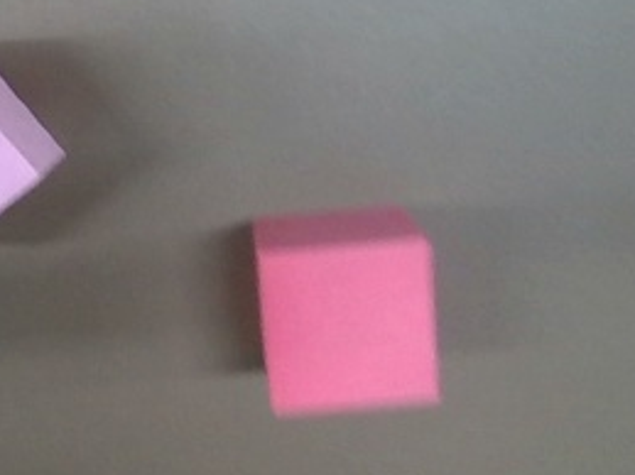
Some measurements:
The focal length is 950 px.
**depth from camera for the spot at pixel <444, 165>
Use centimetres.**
39.3 centimetres

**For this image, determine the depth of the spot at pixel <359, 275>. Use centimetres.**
34.0 centimetres

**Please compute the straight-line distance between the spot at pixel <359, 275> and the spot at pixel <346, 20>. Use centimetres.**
10.4 centimetres

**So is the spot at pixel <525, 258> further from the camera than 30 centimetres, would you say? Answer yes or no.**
yes

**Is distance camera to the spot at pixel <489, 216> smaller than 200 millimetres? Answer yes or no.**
no

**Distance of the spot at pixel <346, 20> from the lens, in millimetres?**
375 millimetres

